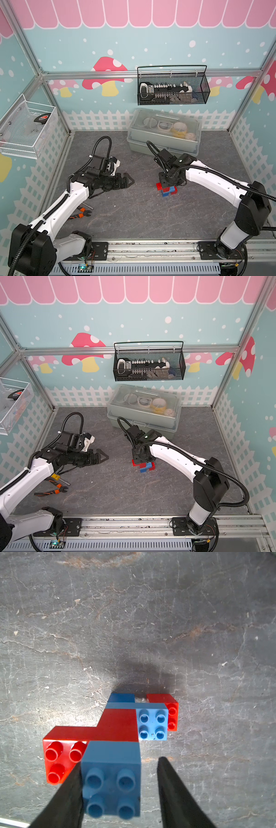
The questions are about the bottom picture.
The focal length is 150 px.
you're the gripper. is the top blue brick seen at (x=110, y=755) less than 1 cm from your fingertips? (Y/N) N
